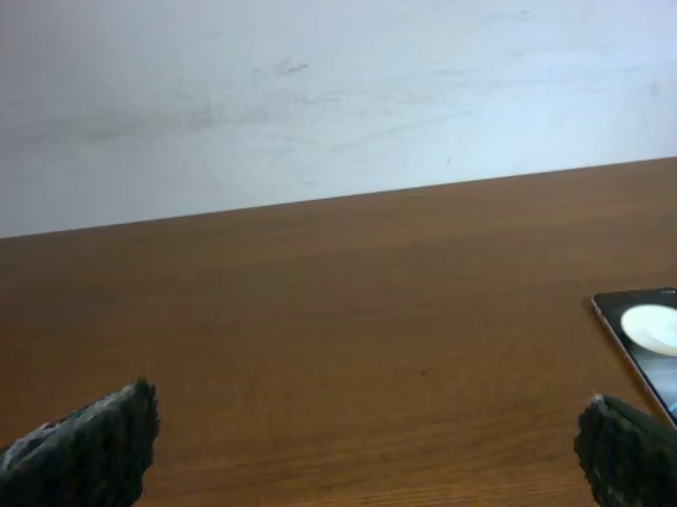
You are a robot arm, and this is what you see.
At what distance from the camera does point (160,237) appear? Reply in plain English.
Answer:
Looks like 59.9 centimetres.
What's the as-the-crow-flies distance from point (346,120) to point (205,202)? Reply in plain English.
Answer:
About 22.3 centimetres.
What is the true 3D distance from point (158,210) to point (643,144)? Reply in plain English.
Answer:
About 67.3 centimetres.
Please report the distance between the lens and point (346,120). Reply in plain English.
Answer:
58.8 centimetres from the camera.
